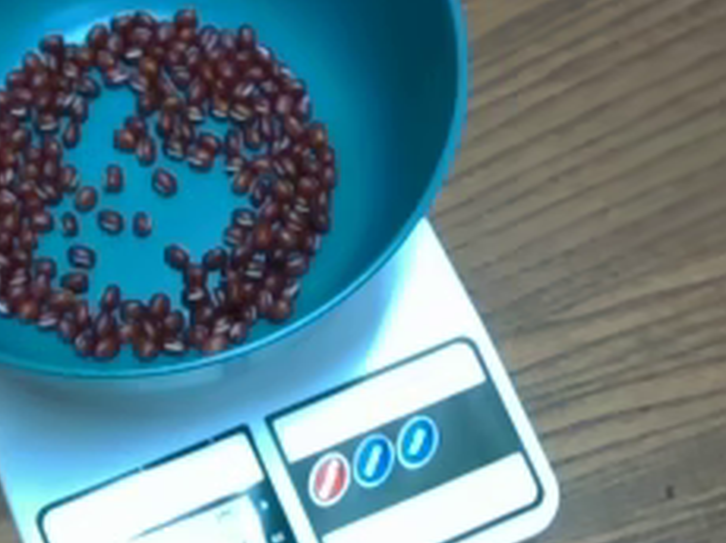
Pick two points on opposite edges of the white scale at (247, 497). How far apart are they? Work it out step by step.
Actual size ≈ 15.0 cm
Edges: (24, 538), (499, 366)
Size in pixels = √((499 - 24)² + (538 - 366)²) = 505 px
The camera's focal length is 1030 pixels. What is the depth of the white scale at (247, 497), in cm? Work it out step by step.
Depth = focal length · actual size / size in pixels = 1030 · 15.0 / 505 = 30.6 cm
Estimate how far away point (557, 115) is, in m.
0.36
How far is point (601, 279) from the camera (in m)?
0.34
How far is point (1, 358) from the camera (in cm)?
23.1
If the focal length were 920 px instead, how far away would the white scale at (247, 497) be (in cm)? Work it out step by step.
Depth = focal length · actual size / size in pixels = 920 · 15.0 / 505 = 27.3 cm
